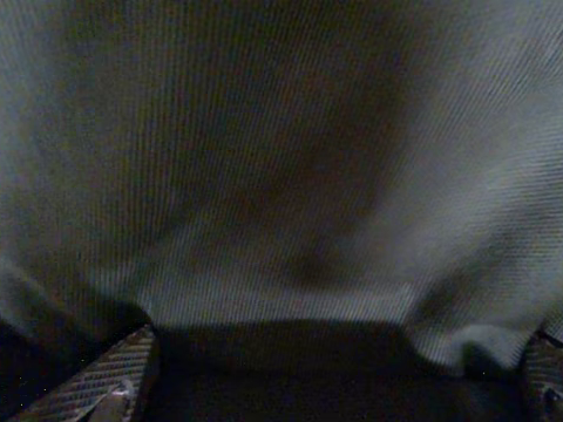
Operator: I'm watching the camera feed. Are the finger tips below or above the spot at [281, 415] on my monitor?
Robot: The finger tips appear above the spot at [281, 415] in the image.
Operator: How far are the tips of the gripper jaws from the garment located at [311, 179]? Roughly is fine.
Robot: Estimated at 2 in.
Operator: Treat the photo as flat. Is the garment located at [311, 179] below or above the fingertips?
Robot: In the photo, the garment located at [311, 179] is above the fingertips.
